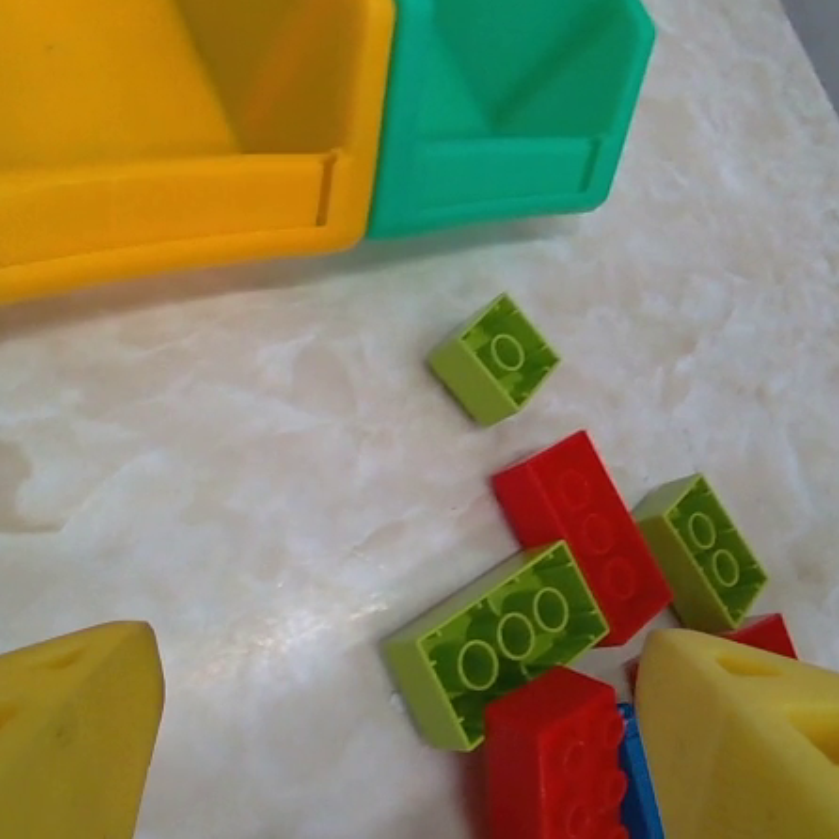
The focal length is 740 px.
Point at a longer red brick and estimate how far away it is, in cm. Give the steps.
Pixel: (580, 535)
Edges: (534, 454), (631, 634)
Span in the image = √((631 - 534)² + (634 - 454)²) = 204 px
True span ≈ 6.4 cm
Distance from the camera = focal length × true span / span in the image = 740 × 6.4 / 204 = 23.2 cm
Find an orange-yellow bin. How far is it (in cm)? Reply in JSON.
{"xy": [87, 106], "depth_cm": 22.1}
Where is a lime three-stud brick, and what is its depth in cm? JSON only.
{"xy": [497, 642], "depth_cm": 20.5}
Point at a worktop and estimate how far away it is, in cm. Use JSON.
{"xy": [237, 426], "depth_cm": 21.4}
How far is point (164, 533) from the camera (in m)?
0.193
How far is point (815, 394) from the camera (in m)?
0.383
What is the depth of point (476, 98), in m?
0.319
